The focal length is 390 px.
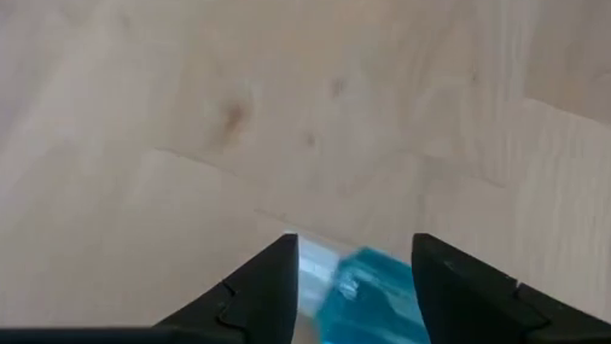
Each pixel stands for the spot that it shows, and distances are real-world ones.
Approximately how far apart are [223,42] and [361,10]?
0.07m

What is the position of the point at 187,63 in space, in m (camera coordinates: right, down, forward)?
(-0.049, -0.045, 0.165)

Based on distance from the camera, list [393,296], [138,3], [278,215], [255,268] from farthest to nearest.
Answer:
1. [138,3]
2. [278,215]
3. [393,296]
4. [255,268]

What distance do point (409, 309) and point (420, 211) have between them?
0.04m

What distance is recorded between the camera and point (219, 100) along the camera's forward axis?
0.16 m

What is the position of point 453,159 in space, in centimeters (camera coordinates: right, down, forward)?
(6.2, -0.5, 16.1)

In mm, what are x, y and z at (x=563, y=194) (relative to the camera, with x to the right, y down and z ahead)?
(109, 10, 160)

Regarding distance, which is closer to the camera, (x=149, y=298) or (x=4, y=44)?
(x=149, y=298)

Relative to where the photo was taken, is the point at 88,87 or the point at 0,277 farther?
the point at 88,87

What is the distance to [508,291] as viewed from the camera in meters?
0.07

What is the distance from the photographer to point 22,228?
0.14 meters

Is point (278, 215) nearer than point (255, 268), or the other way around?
point (255, 268)

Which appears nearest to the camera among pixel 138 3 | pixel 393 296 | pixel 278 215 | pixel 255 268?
pixel 255 268

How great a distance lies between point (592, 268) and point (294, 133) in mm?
131

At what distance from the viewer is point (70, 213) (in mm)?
141

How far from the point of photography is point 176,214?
0.474 feet

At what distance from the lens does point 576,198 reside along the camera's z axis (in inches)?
6.30

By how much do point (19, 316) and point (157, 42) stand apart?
0.11m

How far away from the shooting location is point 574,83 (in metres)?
0.18

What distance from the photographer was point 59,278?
0.13 meters

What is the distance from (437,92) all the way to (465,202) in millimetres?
50

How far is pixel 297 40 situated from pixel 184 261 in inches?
4.10

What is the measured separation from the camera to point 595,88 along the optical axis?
0.18 m
